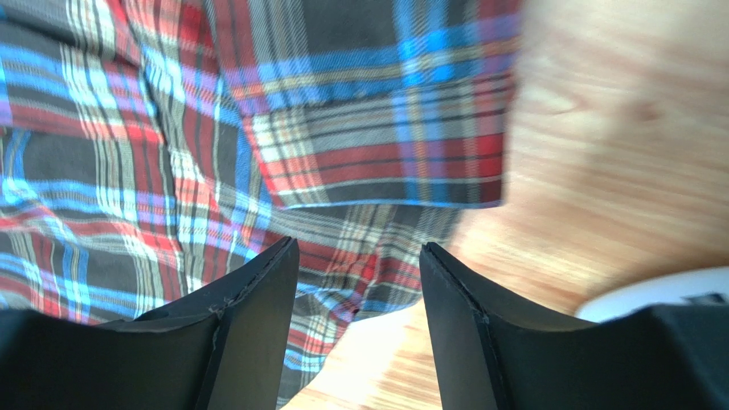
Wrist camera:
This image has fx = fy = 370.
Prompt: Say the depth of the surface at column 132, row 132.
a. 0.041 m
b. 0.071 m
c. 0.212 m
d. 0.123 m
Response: c

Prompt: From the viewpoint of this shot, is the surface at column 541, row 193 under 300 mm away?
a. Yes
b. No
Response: a

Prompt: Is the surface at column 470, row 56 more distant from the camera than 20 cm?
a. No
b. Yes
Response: a

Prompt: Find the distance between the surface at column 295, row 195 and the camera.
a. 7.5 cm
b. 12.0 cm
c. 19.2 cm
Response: c

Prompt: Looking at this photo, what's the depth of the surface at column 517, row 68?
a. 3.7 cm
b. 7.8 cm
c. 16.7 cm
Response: c

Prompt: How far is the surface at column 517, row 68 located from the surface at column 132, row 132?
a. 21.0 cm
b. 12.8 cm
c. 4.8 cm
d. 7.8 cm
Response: a

